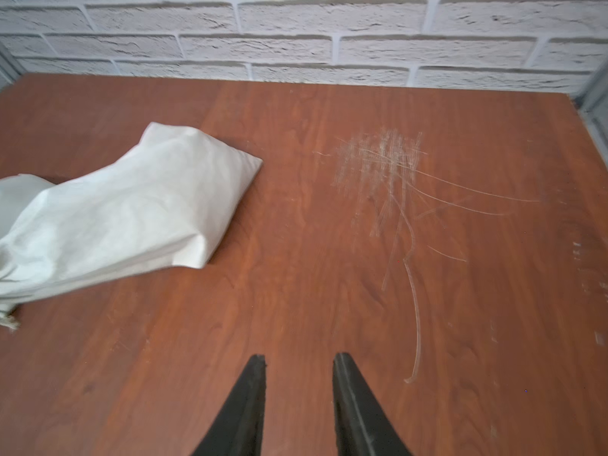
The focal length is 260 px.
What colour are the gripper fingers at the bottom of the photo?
The gripper fingers are black.

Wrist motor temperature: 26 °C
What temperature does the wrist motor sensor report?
26 °C

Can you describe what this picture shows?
A white cloth bag lies on a scratched reddish-brown wooden surface in front of a white brick-patterned wall, with two dark gripper fingers at the bottom edge.

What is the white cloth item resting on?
The white cloth item is lying on a brown wooden surface.

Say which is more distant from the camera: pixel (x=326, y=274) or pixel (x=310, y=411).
Pixel (x=326, y=274).

